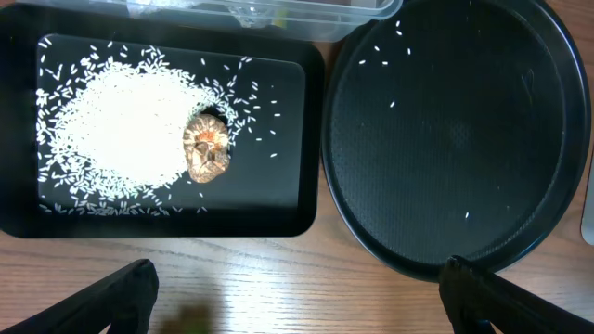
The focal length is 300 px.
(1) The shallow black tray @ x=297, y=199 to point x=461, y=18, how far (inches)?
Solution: 11.3 inches
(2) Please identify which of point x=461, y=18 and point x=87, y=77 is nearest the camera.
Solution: Point x=87, y=77
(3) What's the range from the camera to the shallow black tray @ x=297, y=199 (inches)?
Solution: 13.1 inches
